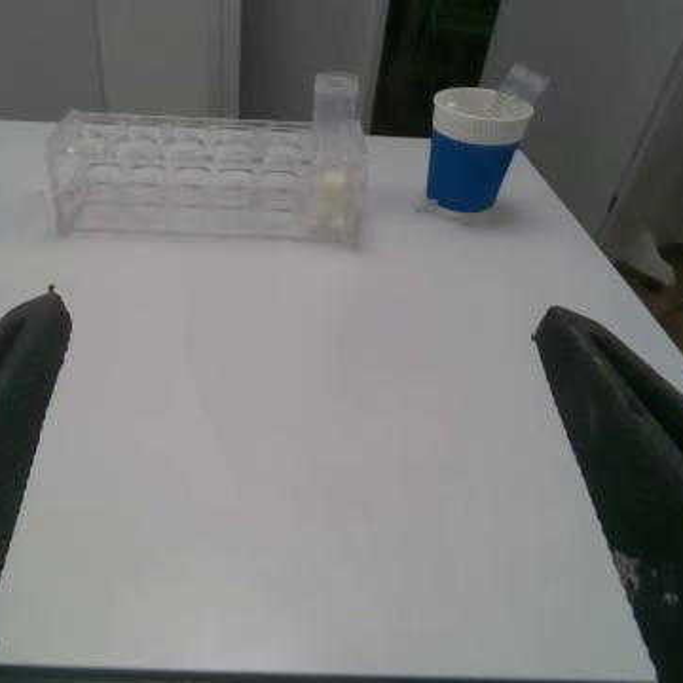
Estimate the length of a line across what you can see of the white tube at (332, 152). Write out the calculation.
True size ≈ 11.2 cm
Endpoints: (329, 230), (337, 73)
Size in the image = √((337 − 329)² + (230 − 73)²) = 157 px
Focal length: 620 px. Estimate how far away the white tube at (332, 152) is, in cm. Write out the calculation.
Distance from the camera = focal length × true size / size in the image = 620 × 11.2 / 157 = 44.2 cm
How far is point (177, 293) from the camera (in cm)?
42.8
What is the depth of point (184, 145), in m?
0.475
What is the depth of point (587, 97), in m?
1.422
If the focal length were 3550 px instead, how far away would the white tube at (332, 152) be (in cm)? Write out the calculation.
Distance from the camera = focal length × true size / size in the image = 3550 × 11.2 / 157 = 253.2 cm
